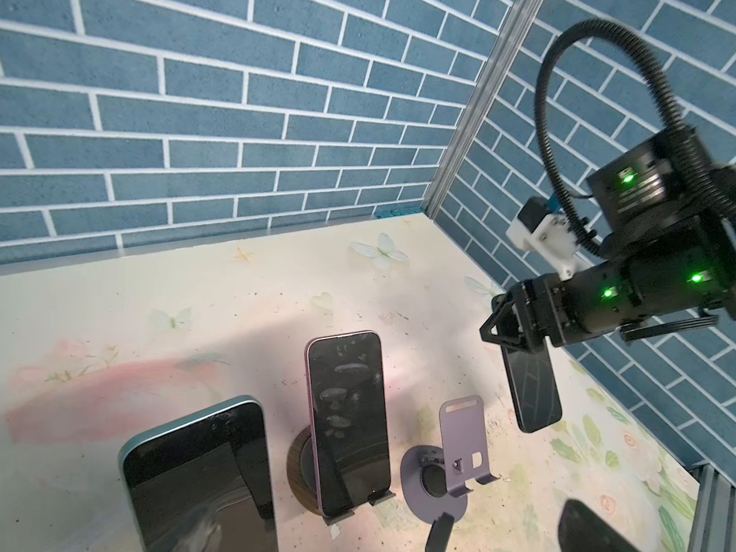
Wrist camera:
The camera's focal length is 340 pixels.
### Of the pink-edged phone at (350, 424) or the black phone at (532, 391), which one would someone be wrong to call the one on the left in this photo?
the black phone

### Would lifting the black phone at (532, 391) straight up in the picture leave it on the left side of the image?
no

### Which one, the teal-edged phone at (199, 486) or the pink-edged phone at (350, 424), is not the rightmost of the two?
the teal-edged phone

